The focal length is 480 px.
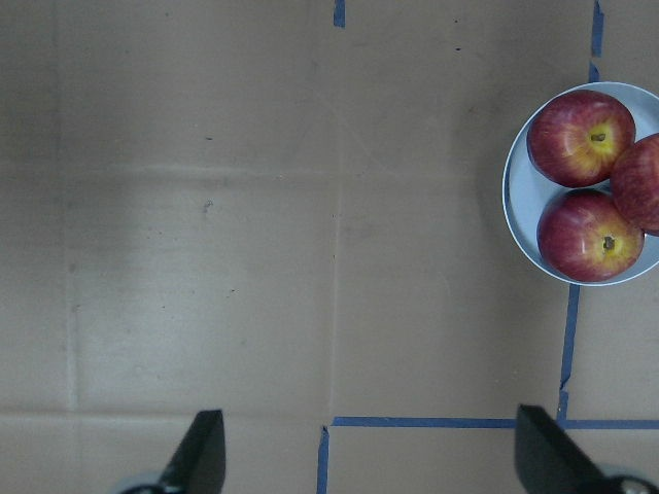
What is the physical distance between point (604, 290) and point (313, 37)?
1.202 ft

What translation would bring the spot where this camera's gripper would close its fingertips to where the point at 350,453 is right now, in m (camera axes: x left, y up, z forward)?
(-0.004, -0.149, 0.314)

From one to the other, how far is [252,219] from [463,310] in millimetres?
220

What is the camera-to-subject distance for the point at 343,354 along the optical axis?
461mm

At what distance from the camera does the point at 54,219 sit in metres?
0.435

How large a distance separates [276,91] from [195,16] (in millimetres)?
95

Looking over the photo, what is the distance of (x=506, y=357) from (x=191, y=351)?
306 millimetres

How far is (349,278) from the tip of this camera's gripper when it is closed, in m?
0.294

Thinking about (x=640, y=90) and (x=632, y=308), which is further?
(x=632, y=308)

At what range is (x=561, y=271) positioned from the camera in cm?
41.6

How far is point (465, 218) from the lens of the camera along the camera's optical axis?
1.476ft

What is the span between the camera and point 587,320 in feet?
1.529

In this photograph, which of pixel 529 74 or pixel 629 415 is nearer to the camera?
pixel 529 74

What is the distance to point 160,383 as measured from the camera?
18.04 inches

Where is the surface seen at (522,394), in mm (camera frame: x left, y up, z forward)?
(-186, -150, 473)

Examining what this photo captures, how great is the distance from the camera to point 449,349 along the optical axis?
0.465m

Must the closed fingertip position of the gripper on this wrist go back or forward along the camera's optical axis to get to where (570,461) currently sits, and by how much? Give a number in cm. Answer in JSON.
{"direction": "back", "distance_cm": 4.7}

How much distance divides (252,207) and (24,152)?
0.688 feet

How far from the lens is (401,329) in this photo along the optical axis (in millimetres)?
461

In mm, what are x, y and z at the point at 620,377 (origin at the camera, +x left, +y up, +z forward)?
(-285, -134, 475)

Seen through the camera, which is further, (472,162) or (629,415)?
(629,415)

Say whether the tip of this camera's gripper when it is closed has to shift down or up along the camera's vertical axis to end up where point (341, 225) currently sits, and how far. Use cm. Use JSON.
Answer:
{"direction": "up", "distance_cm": 7.7}

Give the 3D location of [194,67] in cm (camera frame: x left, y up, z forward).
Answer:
(12.6, 15.7, 42.4)

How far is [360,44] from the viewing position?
42.7 cm

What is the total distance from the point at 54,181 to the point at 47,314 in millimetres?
125
